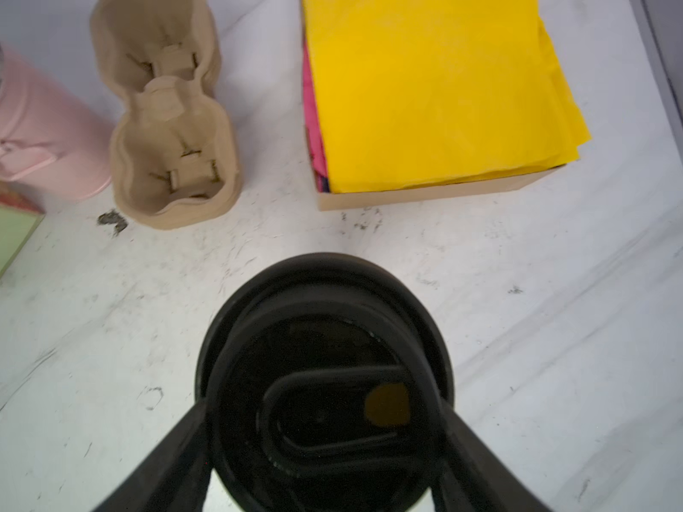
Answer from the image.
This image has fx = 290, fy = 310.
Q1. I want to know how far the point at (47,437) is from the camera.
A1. 254 millimeters.

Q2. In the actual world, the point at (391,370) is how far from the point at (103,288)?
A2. 312 millimeters.

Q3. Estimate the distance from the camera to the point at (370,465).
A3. 88 millimeters.

